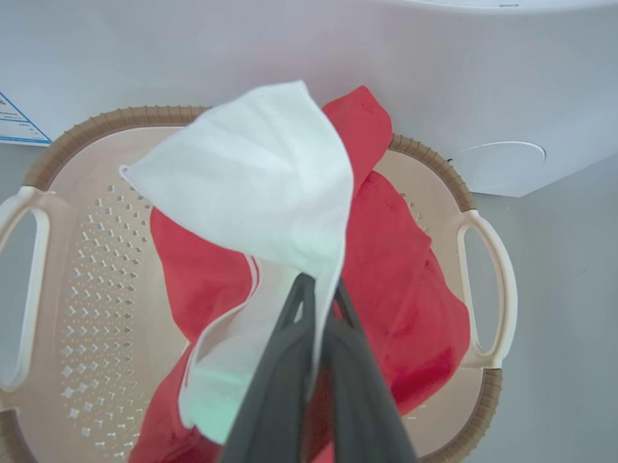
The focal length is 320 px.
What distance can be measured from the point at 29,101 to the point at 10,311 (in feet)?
0.578

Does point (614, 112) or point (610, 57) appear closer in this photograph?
point (610, 57)

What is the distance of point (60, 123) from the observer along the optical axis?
0.250 meters

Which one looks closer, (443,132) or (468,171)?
(443,132)

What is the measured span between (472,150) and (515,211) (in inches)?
6.57

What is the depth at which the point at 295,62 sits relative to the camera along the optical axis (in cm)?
18.6

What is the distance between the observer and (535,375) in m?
0.347

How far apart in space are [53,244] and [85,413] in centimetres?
10.4

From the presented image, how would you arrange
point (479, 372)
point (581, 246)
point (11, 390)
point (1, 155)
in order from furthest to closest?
point (581, 246) > point (1, 155) > point (479, 372) > point (11, 390)

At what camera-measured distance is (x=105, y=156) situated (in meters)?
0.202

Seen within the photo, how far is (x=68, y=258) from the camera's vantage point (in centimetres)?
20.5

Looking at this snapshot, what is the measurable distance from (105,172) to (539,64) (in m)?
0.285

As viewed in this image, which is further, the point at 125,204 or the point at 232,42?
the point at 125,204

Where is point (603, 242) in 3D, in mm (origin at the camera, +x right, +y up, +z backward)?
(418, -16, -421)

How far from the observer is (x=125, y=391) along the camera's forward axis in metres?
0.230

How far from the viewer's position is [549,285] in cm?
38.2

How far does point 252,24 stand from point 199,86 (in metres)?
0.064

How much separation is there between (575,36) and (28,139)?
1.330 feet

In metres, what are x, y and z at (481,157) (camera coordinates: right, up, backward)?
(0.171, 0.074, -0.306)

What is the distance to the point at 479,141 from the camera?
0.274 m

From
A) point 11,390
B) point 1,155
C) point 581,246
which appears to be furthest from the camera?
point 581,246

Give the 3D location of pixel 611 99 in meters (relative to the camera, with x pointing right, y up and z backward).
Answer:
(0.224, 0.098, -0.213)

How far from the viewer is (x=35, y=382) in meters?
0.170
